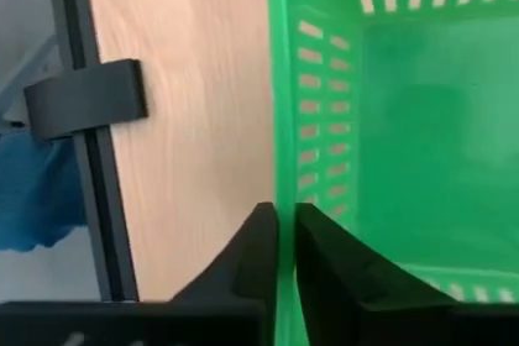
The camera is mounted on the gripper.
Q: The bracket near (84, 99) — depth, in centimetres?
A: ~16.9 cm
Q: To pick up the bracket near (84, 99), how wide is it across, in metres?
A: ~0.025 m
